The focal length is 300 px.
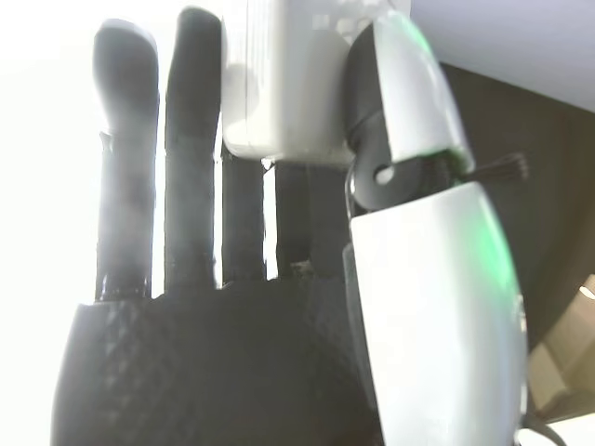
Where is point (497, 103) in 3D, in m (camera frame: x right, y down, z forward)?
(0.406, -0.278, 0.583)

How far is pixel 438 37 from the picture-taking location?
0.47 meters

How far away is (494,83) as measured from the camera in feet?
1.87

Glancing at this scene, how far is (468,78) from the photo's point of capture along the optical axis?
1.910 ft

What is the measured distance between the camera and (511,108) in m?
0.58

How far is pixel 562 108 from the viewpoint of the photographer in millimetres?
565

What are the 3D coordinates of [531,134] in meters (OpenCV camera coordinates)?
(0.480, -0.217, 0.586)

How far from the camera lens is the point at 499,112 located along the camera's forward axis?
1.925 feet

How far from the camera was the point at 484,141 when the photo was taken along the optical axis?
610mm

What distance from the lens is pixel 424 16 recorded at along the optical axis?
414 mm

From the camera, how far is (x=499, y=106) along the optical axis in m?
0.58

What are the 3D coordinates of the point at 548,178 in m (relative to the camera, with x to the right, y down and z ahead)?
(0.525, -0.128, 0.598)
